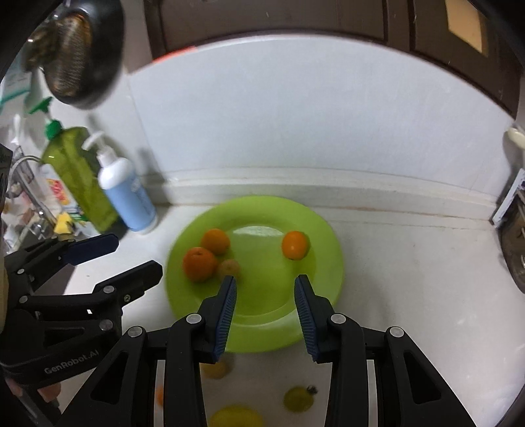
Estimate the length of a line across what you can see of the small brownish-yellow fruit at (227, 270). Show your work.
Physical span ≈ 2.7 cm
Opposite edges: (217, 271), (240, 269)
Apparent span = sqrt((240 - 217)^2 + (271 - 269)^2) = 23 px
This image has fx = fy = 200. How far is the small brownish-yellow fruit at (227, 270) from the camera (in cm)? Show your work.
Distance from the camera = focal length * physical span / apparent span = 200 * 2.7 / 23 = 23.5 cm
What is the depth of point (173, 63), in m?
0.174
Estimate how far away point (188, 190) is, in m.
0.321
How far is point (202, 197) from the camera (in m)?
0.330
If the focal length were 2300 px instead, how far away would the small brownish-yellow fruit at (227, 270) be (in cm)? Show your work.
Distance from the camera = focal length * physical span / apparent span = 2300 * 2.7 / 23 = 270.0 cm
